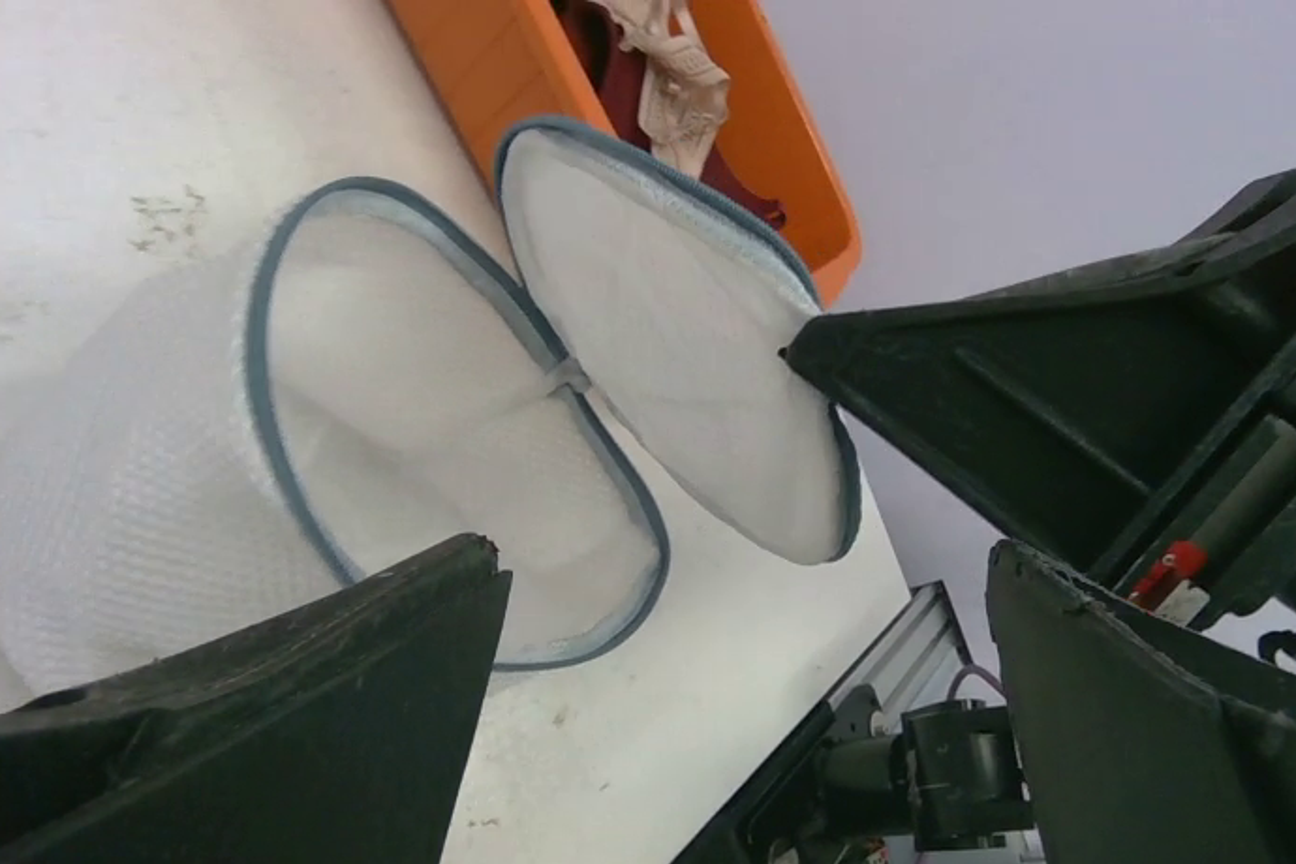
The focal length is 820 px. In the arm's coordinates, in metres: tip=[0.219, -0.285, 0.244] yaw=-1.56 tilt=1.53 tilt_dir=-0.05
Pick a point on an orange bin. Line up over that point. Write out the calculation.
Orange bin: pixel (493, 51)
Going straight down, the gripper lands at: (164, 744)
Offset right in the image ≈ -0.012 m (measured parallel to the ground, though from here the point appears right of the landing spot)
Offset up in the image ≈ 0.321 m
Image right, in the arm's axes = (cos(yaw), sin(yaw)) = (cos(-1.56), sin(-1.56)) = (0.011, -1.000)
Image up, in the arm's axes = (-sin(yaw), cos(yaw)) = (1.000, 0.011)
Move = offset right × image right + offset up × image up = -0.012 × (0.011, -1.000) + 0.321 × (1.000, 0.011) = (0.321, 0.016) m
New position = tip + move = (0.219, -0.285) + (0.321, 0.016) = (0.540, -0.269) m
Length of the move = √(0.321² + 0.016²) = 0.321 m
Lined up before moving (within 0.02 m)? 0.321 ≥ 0.02, so no
